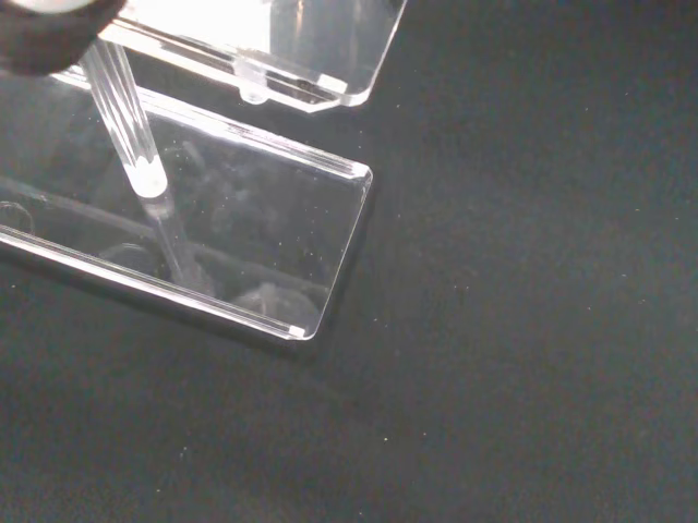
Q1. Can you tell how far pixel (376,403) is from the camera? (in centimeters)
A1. 29.9 centimeters

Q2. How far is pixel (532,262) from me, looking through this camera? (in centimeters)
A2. 33.1 centimeters

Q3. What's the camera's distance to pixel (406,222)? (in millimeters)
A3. 333 millimeters

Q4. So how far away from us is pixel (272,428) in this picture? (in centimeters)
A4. 29.1 centimeters

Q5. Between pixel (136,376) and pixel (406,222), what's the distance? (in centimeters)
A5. 14.6 centimeters

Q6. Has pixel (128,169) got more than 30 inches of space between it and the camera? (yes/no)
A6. No

